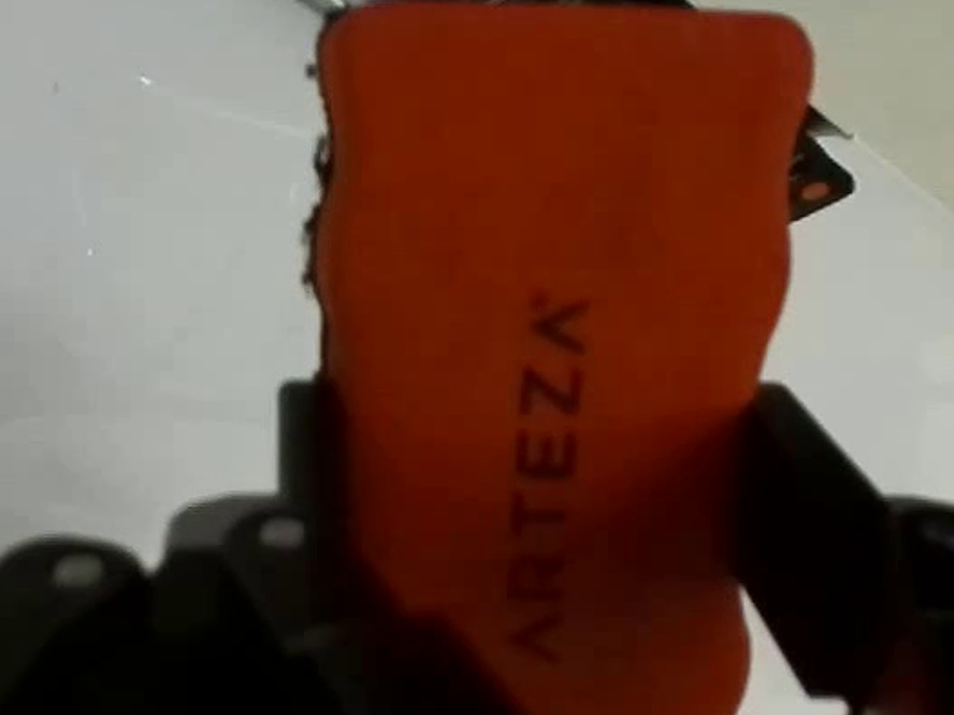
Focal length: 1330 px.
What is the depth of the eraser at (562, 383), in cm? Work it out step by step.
Real size ~ 5.0 cm
Endpoints: (322, 375), (756, 390)
Size in the image = sqrt((756 - 322)**2 + (390 - 375)**2) = 434 px
Depth = focal length * real size / size in the image = 1330 * 5.0 / 434 = 15.3 cm
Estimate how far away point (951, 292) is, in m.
0.612
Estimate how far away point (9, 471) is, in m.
0.307
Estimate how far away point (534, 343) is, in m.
0.151
